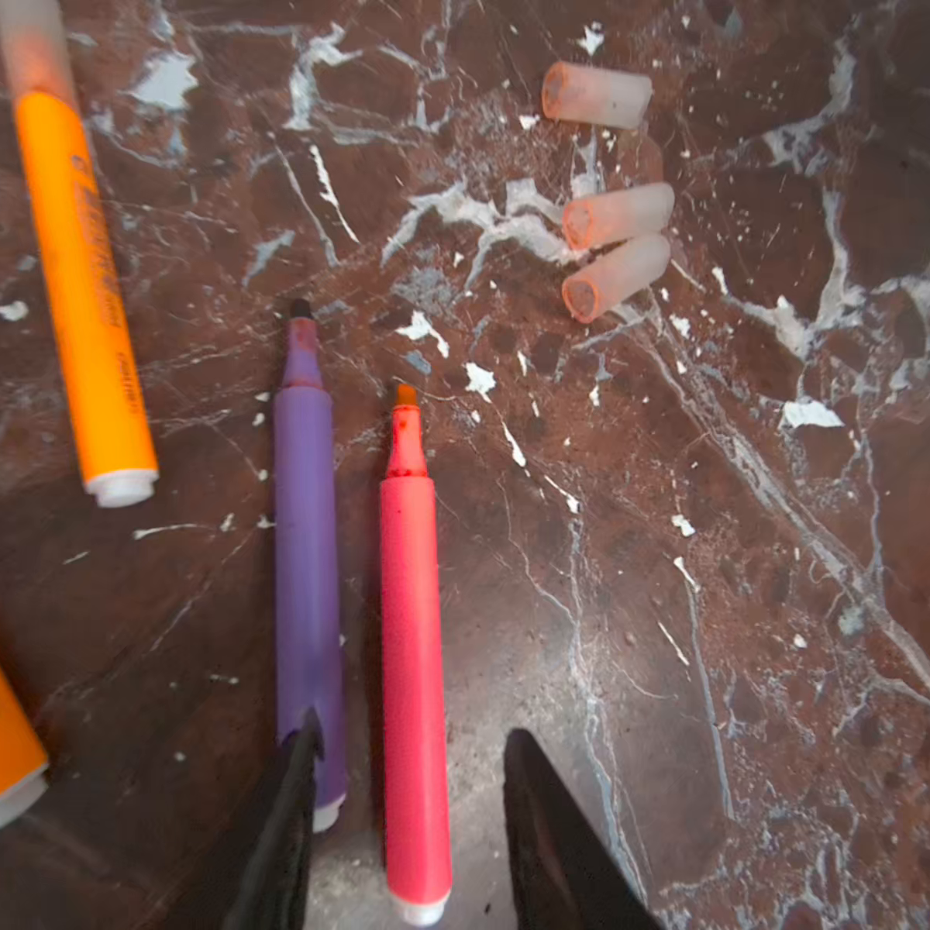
Would turning the camera to the left make the purple pen at x=307, y=592 drift toward the edge of the frame?
a: no b: yes

a

Moving the purple pen at x=307, y=592 only sideways to close the gap with the translucent cap at x=33, y=36, does it go left or right?
a: left b: right

a

If I tell you to grab whichever is farther right in the image, which do you take, the translucent cap at x=33, y=36 or the pink-red plastic marker pen at x=421, y=876?
a: the pink-red plastic marker pen b: the translucent cap

a

Measuring distance in pixels from the image's bottom edge, which of the pink-red plastic marker pen at x=421, y=876 or the translucent cap at x=33, y=36 is farther?
a: the translucent cap b: the pink-red plastic marker pen

a

When handing tools across in bottom-to-top image order, which of the pink-red plastic marker pen at x=421, y=876 or the translucent cap at x=33, y=36 passes over last?
a: the translucent cap b: the pink-red plastic marker pen

a

